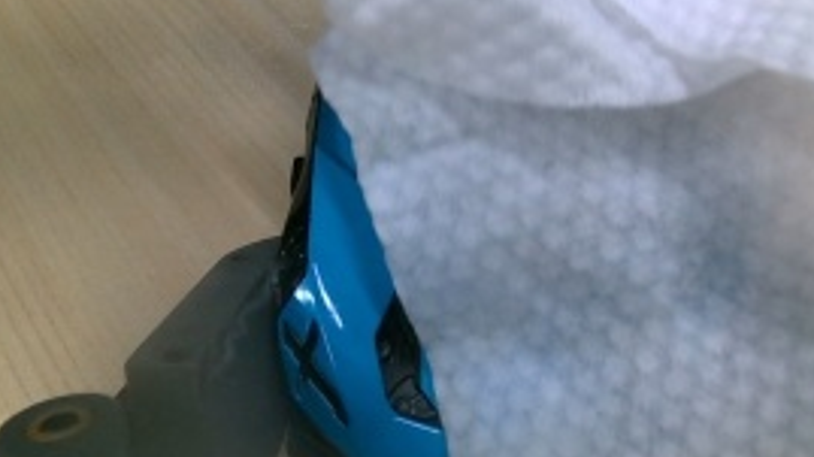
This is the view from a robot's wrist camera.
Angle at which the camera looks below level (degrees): 58
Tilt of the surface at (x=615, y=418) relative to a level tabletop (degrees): 15
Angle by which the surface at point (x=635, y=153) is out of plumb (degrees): 52
